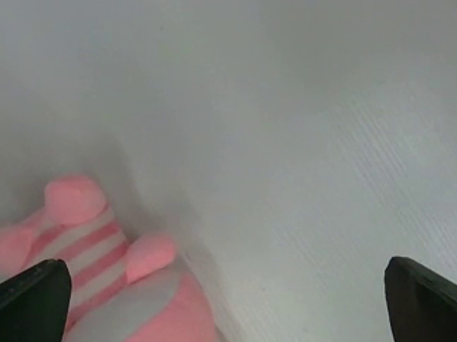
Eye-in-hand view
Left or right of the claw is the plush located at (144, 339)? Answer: Left!
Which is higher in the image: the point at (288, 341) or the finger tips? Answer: The finger tips
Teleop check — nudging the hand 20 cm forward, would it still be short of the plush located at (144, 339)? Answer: Nope
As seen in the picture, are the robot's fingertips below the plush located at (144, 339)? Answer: Nope
